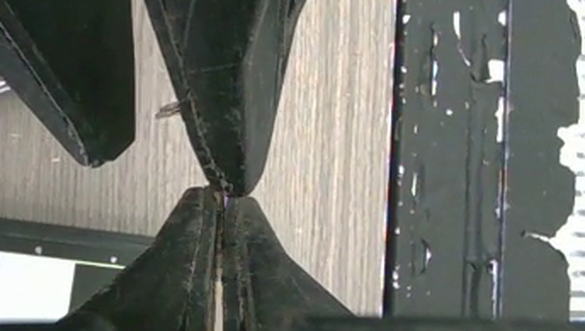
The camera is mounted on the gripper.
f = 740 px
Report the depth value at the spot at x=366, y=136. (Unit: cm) 39.9 cm
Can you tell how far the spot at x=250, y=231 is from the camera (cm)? 11.7 cm
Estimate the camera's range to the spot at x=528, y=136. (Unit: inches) 16.4 in
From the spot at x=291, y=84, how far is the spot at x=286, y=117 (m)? 0.018 m
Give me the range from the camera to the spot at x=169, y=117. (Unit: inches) 14.7 in
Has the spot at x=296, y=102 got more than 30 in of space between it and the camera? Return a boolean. False
